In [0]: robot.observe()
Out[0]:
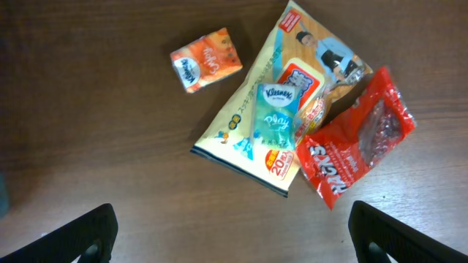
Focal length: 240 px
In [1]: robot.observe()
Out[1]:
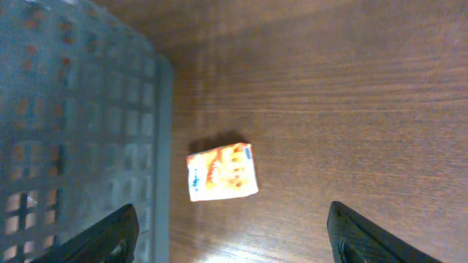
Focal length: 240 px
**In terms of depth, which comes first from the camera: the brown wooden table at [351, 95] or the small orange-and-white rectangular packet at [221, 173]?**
The brown wooden table

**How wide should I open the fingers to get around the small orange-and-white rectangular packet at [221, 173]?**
54 mm

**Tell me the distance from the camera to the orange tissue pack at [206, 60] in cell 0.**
282 mm

